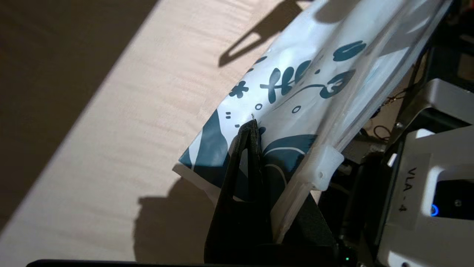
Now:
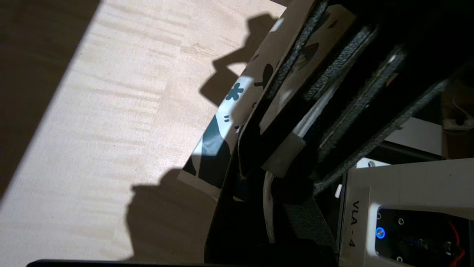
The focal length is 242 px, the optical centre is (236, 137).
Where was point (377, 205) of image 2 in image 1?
[438, 169]
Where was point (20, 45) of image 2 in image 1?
out of view
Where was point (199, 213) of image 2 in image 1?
hidden
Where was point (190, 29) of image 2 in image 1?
out of view
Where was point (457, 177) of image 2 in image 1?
out of view
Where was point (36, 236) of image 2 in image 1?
[139, 99]
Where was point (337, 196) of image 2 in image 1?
[390, 165]
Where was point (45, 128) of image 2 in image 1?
[156, 16]
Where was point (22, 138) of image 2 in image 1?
[138, 21]
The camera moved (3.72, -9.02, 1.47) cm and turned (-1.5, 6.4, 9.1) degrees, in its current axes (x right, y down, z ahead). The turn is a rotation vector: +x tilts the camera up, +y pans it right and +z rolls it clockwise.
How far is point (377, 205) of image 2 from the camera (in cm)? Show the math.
Same point in image 1: (438, 169)
Lens distortion: small
With the camera's turn undone = (438, 169) rotated by (1.5, -6.4, -9.1) degrees = (397, 133)
Parallax in y = 133 - 205 = -72 px
Pixels from centre = 133 - 137 = -4 px
Depth = (focal length * move down - pixels from centre * move ahead) / parallax = (242 * (-9.02) - (-4) * 1.47) / (-72) = (-2182.84 - (-5.88)) / (-72) = -2176.96 / (-72) = 30.2 cm
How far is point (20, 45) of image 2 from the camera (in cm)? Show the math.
Same point in image 1: out of view, so can't triangulate
Estimated depth ~ 19.3 cm
